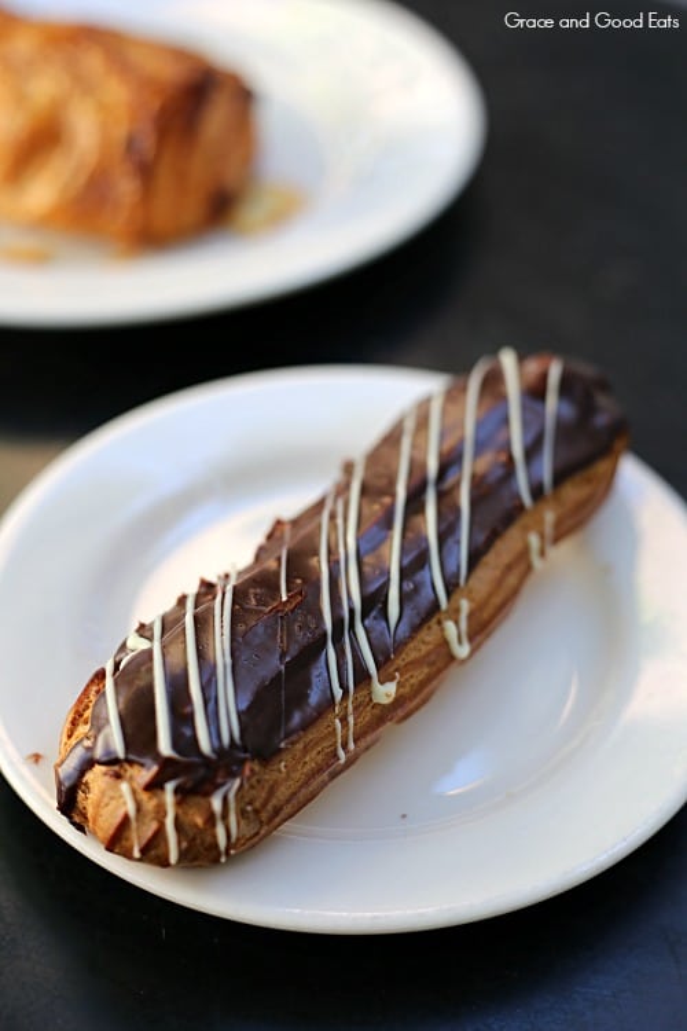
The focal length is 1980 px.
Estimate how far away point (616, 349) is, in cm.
56.6
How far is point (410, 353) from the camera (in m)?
0.559
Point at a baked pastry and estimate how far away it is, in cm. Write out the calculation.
Position in the image: (335, 617)
Edge pixels: (92, 832), (603, 382)
Size in the image = √((603 − 92)² + (832 − 382)²) = 681 px
Physical size ≈ 13.8 cm
Depth = focal length × physical size / size in the image = 1980 × 13.8 / 681 = 40.1 cm
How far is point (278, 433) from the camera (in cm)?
48.7
